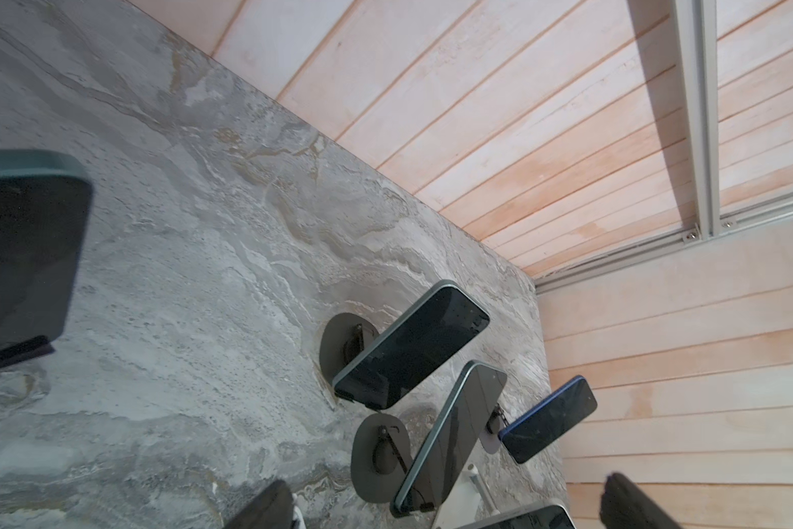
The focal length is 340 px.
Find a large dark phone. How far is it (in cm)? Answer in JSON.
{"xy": [444, 319], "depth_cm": 29.3}
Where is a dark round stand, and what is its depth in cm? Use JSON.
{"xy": [350, 334], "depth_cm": 37.3}
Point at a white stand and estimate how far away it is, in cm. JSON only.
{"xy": [458, 509], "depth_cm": 44.5}
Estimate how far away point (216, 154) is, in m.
0.308
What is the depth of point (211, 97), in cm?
31.7
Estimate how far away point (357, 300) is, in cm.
39.5
